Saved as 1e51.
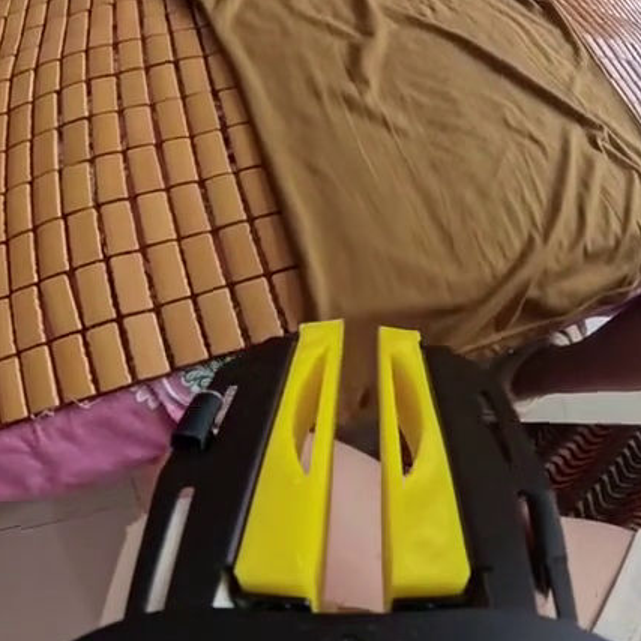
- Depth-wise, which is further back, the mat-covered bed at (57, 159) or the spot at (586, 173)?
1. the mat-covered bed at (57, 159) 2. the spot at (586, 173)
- 2.
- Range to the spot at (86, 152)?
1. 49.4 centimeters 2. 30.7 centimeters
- 2.
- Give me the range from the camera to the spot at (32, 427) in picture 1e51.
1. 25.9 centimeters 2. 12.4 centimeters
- 1.
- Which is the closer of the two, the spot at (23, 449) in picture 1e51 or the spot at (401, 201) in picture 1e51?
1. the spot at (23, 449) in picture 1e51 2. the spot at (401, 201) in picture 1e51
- 1.
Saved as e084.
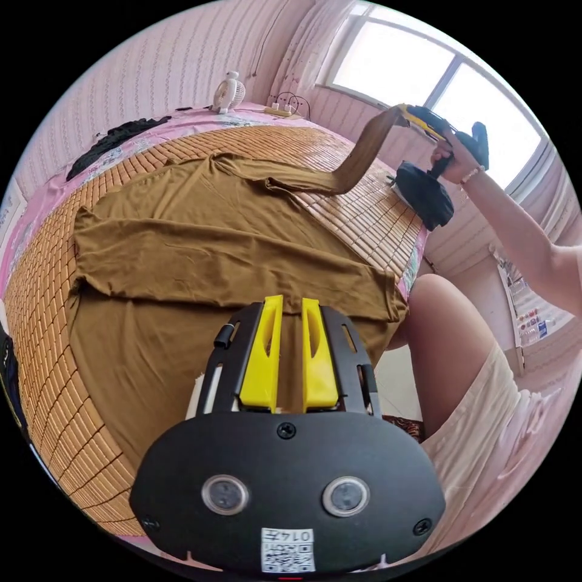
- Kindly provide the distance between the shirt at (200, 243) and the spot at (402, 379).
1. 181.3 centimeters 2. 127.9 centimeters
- 2.
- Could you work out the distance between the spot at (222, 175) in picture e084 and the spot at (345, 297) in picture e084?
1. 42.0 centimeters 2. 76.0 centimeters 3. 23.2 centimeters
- 1.
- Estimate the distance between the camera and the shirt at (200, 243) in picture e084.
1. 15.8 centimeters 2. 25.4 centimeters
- 2.
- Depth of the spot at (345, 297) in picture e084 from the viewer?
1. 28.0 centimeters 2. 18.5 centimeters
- 1.
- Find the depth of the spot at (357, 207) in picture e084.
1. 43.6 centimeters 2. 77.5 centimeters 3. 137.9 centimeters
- 1.
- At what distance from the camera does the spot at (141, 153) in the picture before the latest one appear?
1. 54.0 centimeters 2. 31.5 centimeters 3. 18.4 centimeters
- 2.
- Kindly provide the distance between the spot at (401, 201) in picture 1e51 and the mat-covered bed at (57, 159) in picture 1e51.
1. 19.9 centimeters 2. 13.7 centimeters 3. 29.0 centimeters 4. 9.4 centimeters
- 3.
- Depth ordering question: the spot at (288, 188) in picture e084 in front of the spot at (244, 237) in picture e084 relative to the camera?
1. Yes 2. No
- 2.
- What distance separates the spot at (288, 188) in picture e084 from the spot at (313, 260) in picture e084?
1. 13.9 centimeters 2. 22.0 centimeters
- 2.
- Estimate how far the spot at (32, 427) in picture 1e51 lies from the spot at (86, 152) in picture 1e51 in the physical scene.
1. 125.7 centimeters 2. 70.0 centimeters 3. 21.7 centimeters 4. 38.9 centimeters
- 3.
